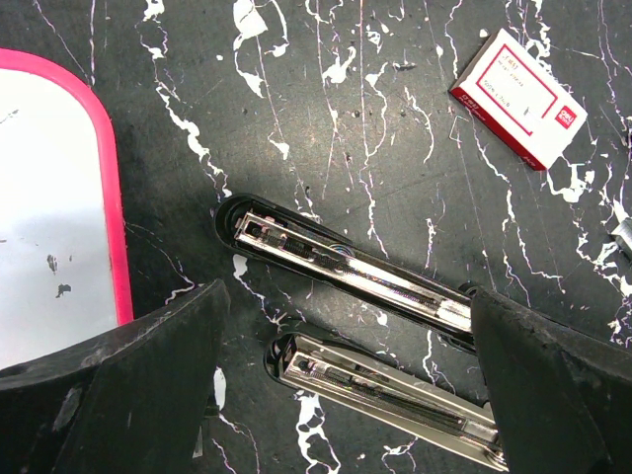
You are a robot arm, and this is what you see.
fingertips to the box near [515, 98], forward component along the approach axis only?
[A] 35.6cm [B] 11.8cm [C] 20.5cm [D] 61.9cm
[B]
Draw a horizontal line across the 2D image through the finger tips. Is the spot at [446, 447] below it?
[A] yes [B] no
[A]
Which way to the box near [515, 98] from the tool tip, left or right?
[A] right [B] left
[A]
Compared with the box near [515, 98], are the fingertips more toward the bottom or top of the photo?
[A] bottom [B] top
[A]
